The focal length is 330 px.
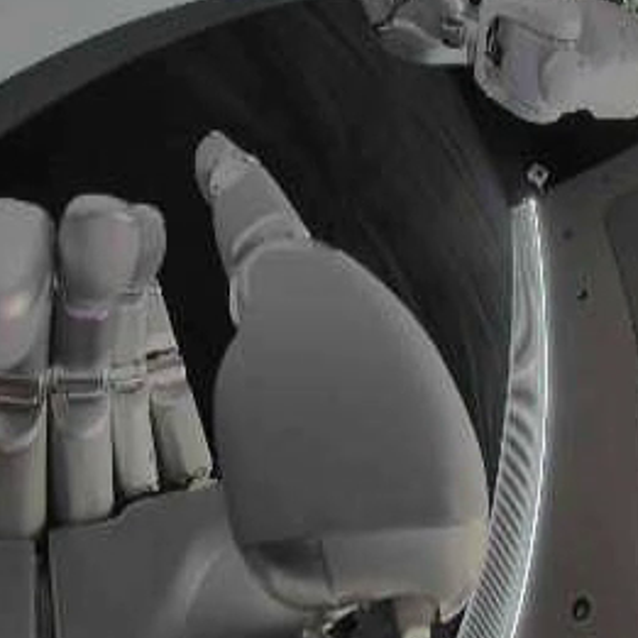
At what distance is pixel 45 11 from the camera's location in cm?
9.8

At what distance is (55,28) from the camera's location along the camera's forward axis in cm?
11.2

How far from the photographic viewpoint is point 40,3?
0.091 metres

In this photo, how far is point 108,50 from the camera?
17.3 cm

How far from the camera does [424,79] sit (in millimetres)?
1865

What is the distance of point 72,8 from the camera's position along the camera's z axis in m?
0.113

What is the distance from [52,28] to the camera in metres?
0.111
